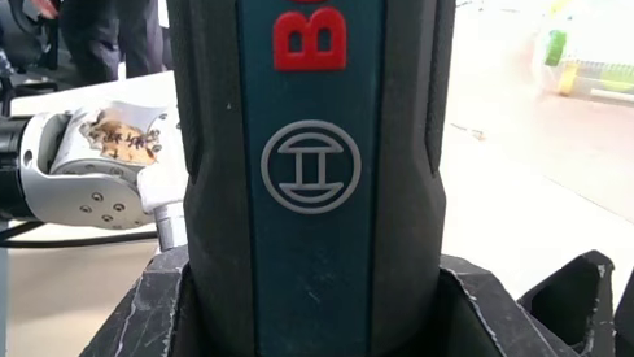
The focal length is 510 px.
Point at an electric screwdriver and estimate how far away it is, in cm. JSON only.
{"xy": [313, 1], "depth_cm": 5.6}
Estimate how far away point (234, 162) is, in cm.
6.1
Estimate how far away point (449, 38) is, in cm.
6.1
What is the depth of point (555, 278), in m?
0.12
